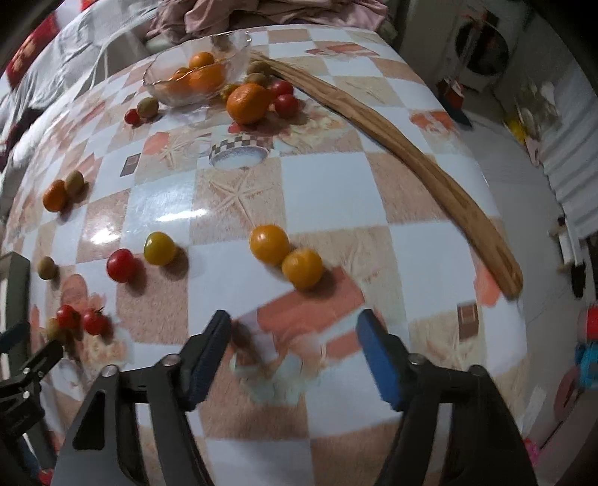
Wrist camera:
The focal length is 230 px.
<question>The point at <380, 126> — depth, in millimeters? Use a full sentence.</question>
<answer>The point at <380, 126> appears at a camera distance of 156 millimeters.</answer>
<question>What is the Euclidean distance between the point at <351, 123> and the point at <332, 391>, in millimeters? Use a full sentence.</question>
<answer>The direct distance between the point at <351, 123> and the point at <332, 391> works out to 202 millimeters.</answer>
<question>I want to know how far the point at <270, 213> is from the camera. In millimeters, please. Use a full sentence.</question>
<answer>Measured from the camera, the point at <270, 213> is 147 millimeters away.</answer>
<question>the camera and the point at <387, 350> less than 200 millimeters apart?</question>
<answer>yes</answer>
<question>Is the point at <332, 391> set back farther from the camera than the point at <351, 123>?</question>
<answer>no</answer>
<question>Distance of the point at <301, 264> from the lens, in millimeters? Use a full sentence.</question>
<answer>Relative to the camera, the point at <301, 264> sits at a depth of 118 millimeters.</answer>
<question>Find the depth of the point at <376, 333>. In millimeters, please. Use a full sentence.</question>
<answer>In camera coordinates, the point at <376, 333> has a depth of 94 millimeters.</answer>
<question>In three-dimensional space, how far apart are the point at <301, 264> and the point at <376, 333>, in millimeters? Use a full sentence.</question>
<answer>The 3D distance between the point at <301, 264> and the point at <376, 333> comes to 51 millimeters.</answer>
